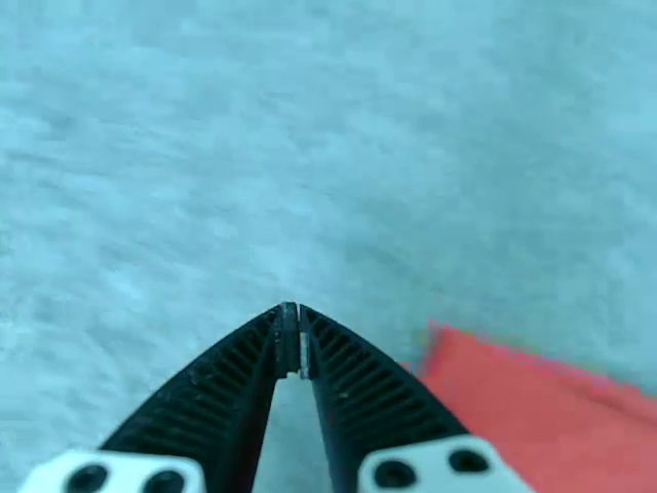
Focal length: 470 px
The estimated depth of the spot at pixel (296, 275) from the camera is 159 millimeters.
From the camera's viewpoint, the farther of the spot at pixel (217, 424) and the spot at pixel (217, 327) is the spot at pixel (217, 327).
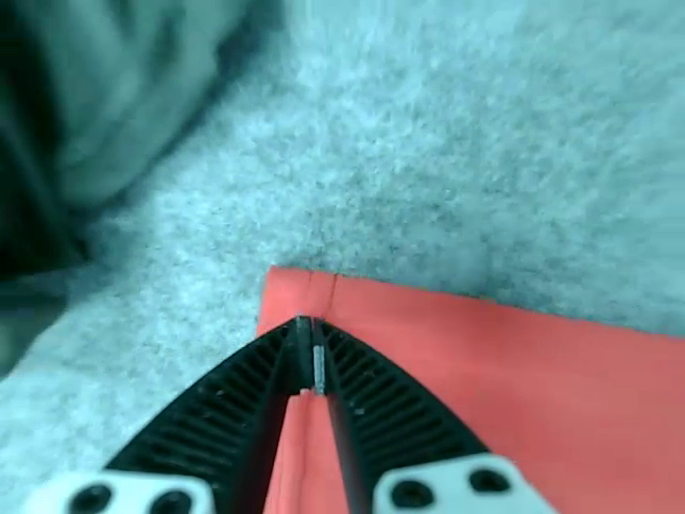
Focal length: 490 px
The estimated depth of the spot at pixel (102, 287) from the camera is 132 millimeters.
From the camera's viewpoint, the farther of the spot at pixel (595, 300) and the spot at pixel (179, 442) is the spot at pixel (595, 300).
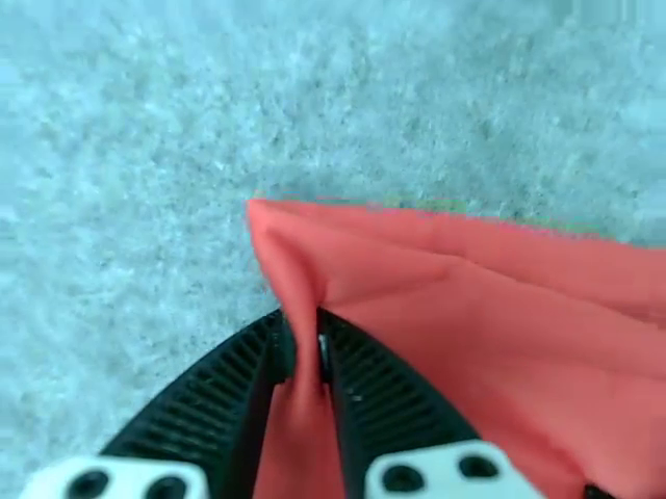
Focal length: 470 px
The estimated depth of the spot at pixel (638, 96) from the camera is 130 millimeters.
